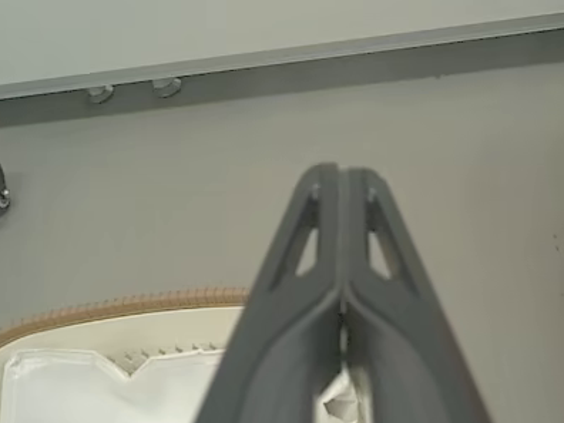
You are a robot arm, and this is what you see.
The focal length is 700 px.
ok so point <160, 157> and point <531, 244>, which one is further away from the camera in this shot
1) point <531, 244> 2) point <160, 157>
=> 2
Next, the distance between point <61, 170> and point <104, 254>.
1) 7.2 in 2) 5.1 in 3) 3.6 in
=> 1
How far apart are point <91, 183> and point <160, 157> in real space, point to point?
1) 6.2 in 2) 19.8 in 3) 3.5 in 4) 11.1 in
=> 3
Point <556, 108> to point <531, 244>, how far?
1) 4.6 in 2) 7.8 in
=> 2
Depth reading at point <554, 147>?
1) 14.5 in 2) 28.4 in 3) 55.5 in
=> 2
